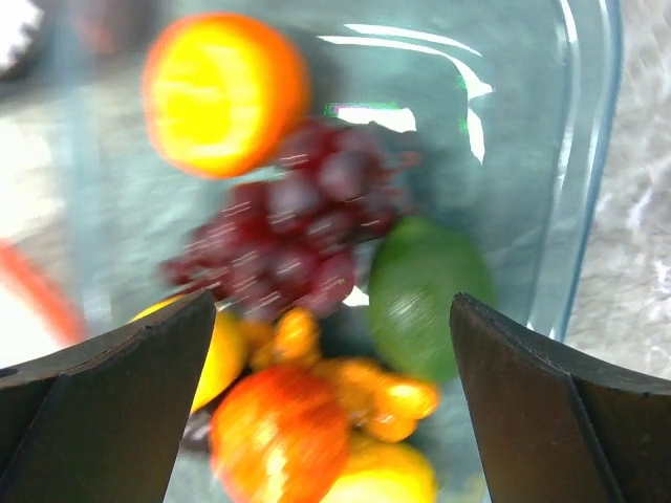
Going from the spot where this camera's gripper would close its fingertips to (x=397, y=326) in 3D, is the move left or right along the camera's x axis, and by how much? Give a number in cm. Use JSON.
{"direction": "right", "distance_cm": 3.1}

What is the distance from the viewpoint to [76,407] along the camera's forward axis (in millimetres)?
75

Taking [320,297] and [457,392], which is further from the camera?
[457,392]

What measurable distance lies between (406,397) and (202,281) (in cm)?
13.5

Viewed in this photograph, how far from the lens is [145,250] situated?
1.066 feet

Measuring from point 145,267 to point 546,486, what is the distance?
12.65 inches

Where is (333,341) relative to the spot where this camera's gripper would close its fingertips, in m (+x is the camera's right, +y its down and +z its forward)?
(-0.001, 0.044, 0.134)

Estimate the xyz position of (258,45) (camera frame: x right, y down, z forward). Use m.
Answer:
(-0.040, -0.095, 0.191)

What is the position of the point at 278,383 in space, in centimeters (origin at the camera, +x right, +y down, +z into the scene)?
(-3.5, 7.1, 21.9)

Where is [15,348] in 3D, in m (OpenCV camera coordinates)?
(-0.342, 0.103, 0.424)

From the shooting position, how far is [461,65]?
21.3 centimetres

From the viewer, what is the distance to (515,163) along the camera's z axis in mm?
216

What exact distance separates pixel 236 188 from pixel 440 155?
113 millimetres

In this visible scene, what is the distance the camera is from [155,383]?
10.6 cm

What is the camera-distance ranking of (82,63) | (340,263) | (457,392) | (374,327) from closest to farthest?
(340,263) → (374,327) → (457,392) → (82,63)

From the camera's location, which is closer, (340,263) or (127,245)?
(340,263)

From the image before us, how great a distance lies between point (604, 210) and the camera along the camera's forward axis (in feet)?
0.678

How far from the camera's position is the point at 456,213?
233mm

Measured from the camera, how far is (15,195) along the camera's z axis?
364mm

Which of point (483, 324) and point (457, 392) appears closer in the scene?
point (483, 324)

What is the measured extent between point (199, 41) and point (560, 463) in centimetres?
21.1

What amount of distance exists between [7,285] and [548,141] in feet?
1.592

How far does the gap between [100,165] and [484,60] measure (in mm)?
287

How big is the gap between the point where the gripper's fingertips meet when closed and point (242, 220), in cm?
6.7

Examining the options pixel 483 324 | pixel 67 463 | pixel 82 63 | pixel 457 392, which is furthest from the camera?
pixel 82 63

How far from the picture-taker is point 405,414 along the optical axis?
0.778ft

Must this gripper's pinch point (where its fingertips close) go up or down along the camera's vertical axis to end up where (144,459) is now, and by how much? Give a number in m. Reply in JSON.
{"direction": "down", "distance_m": 0.033}
